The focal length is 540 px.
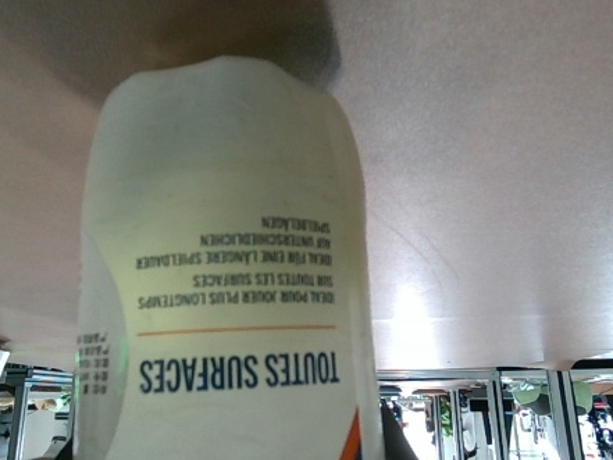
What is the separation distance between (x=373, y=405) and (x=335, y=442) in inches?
0.59

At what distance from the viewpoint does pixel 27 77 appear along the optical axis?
0.470 feet

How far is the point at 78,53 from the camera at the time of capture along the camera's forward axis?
0.135 m

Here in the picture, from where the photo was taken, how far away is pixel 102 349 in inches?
4.32

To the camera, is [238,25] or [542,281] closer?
[238,25]

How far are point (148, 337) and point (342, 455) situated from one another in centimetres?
4.6

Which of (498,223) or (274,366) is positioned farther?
(498,223)

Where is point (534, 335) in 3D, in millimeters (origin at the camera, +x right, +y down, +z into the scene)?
(290, 135, 698)

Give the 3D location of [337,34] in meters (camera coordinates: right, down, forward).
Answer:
(0.007, -0.048, 0.132)

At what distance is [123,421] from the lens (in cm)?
10.3

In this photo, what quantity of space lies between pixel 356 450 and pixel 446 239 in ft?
0.659

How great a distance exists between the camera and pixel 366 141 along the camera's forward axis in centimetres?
18.5

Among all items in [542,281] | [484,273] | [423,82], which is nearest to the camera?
[423,82]

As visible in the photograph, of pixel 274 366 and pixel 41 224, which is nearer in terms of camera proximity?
pixel 274 366

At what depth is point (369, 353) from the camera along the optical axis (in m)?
0.123

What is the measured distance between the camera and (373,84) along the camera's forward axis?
0.501 feet

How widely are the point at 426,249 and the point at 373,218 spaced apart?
6.6cm

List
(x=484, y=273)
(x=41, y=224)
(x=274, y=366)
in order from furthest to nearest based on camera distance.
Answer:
(x=484, y=273) > (x=41, y=224) > (x=274, y=366)

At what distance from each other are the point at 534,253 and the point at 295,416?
258mm

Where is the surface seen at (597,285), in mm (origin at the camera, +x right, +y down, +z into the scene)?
(218, 42, 413)

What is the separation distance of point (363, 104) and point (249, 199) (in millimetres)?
65

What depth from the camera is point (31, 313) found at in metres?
0.504

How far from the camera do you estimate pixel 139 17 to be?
0.404 feet
